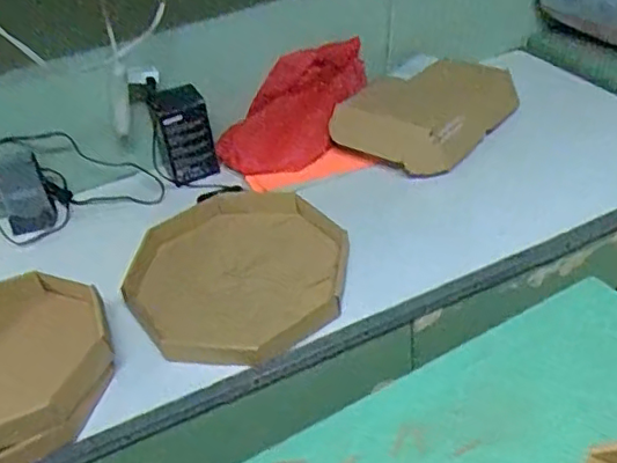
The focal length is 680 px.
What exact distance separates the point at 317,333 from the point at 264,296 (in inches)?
3.58

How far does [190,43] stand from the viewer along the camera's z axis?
44.73 inches

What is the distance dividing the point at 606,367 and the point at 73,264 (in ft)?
2.79

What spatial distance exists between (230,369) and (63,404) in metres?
0.20

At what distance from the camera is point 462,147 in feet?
3.86

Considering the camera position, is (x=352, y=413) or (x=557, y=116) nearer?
(x=352, y=413)

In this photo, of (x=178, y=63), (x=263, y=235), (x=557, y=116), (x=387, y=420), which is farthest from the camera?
(x=557, y=116)

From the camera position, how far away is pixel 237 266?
96.7cm

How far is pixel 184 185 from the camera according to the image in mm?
1188

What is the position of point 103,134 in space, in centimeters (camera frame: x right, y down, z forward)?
(-33.1, -15.6, 108.3)

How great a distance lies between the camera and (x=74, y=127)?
1055mm

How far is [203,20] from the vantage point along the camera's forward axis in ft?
3.74

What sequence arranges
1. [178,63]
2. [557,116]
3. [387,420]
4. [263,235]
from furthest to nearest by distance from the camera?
[557,116] > [178,63] > [263,235] > [387,420]

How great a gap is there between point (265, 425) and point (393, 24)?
811 millimetres

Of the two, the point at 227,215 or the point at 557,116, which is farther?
the point at 557,116

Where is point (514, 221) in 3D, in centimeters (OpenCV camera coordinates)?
(33.8, -1.6, 111.6)

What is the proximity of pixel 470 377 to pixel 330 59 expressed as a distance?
0.68m

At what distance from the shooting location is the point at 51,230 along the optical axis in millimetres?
1100

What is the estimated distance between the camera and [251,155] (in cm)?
119.0

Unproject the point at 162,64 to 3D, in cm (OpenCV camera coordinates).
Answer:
(-24.2, -27.7, 111.4)

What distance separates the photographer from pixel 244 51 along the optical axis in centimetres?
120.6

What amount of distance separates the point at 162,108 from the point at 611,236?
739 millimetres

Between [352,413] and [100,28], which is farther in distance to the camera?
[100,28]
